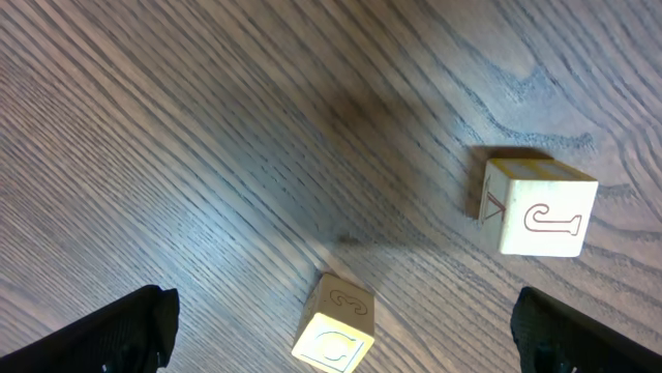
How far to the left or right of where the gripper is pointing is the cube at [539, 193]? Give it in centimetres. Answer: 7.5 centimetres to the right.
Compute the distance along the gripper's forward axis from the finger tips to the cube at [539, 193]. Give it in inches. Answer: 1.4 inches.
